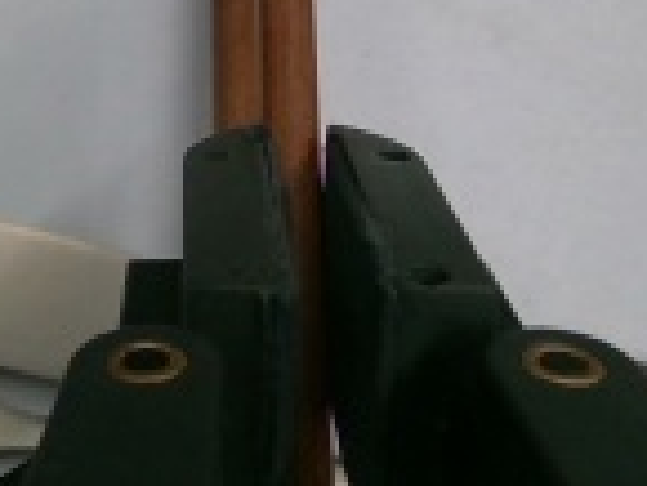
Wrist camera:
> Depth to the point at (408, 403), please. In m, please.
0.080 metres.
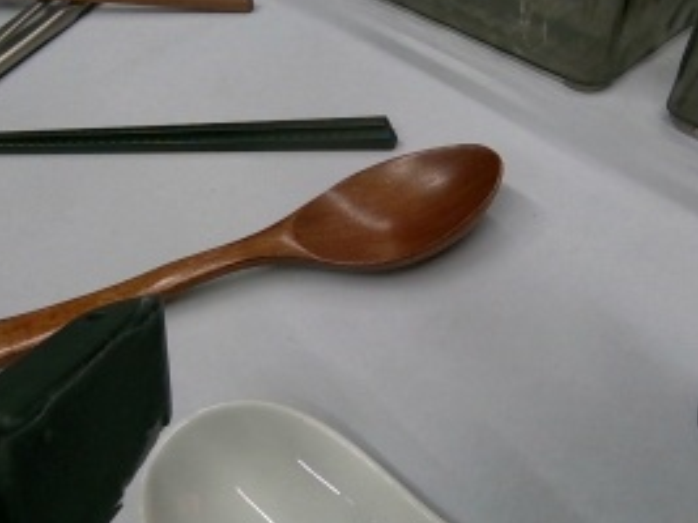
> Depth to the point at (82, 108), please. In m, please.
0.259 metres.
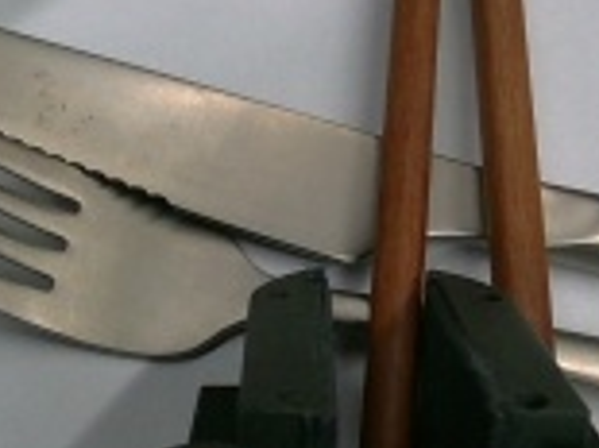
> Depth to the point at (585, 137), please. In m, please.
0.137 metres.
